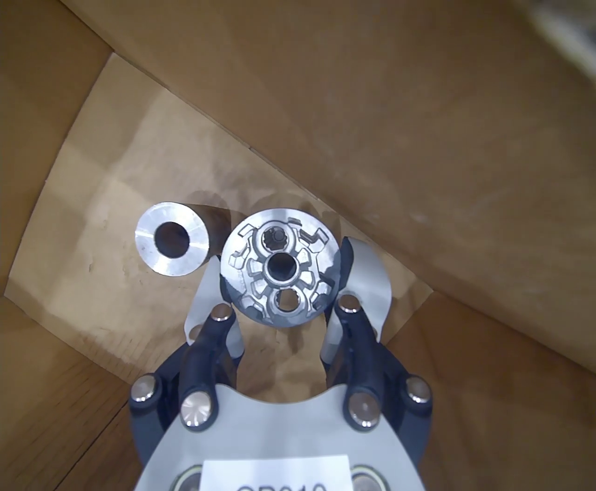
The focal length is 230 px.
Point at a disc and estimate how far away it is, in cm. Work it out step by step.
Pixel: (280, 261)
Endpoints: (280, 208), (280, 327)
Size in pixels = 327 - 208 = 119 px
True size: about 5.4 cm
Distance from the camera = focal length * true size / size in pixels = 230 * 5.4 / 119 = 10.4 cm
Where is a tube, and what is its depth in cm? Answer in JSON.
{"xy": [172, 239], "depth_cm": 12.3}
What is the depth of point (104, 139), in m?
0.152
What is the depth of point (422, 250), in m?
0.096
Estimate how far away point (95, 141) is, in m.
0.152
